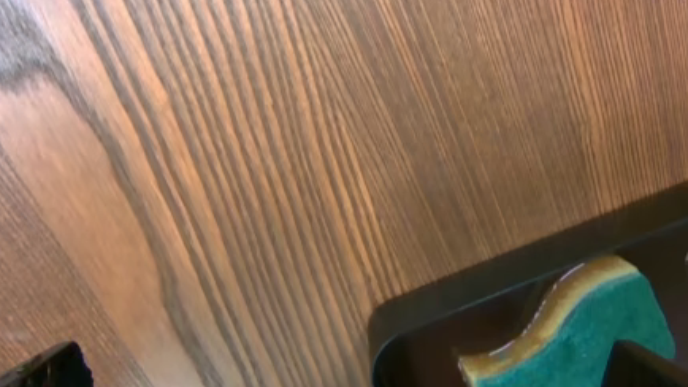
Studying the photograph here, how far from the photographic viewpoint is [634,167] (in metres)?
0.29

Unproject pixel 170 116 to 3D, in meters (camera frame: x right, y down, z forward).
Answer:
(-0.082, -0.037, 0.245)

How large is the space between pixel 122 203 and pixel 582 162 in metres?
0.24

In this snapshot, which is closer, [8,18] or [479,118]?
[8,18]

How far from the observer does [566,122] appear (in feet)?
0.91

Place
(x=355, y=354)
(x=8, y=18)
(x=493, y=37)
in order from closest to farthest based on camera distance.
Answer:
(x=8, y=18), (x=493, y=37), (x=355, y=354)

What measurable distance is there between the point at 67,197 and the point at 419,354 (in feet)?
0.68

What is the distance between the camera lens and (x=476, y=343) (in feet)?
0.99

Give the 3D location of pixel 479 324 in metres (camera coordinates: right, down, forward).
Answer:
(0.079, 0.076, 0.300)

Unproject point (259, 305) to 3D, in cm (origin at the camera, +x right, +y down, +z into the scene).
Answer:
(-4.6, 6.0, 27.9)

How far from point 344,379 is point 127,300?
12.9 centimetres

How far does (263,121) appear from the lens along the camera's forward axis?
0.827 ft

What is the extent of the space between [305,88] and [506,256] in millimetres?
145

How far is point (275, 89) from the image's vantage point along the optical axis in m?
0.25

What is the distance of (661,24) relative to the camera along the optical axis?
0.27m

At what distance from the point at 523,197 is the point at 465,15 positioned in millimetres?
104

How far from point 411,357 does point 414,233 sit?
76 mm

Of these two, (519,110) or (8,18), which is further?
(519,110)

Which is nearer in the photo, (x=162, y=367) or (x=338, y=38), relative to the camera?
(x=338, y=38)

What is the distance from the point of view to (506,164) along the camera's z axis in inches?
10.95

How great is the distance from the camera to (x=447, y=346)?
301mm

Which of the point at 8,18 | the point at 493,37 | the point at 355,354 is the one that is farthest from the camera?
the point at 355,354

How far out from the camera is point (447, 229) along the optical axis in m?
0.28
